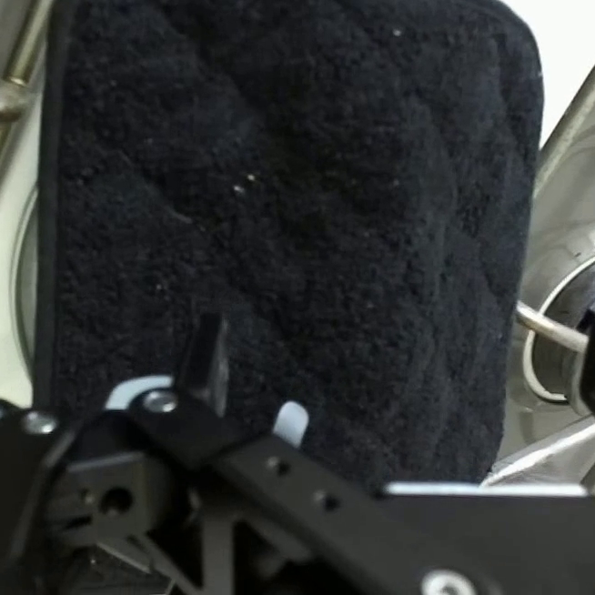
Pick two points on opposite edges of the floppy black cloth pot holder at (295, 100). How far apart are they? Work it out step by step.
Physical size ≈ 14.7 cm
Edges: (40, 179), (525, 240)
Apparent size = sqrt((525 - 40)^2 + (240 - 179)^2) = 489 px
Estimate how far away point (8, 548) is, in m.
0.082
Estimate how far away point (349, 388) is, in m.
0.185
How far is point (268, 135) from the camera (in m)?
0.170
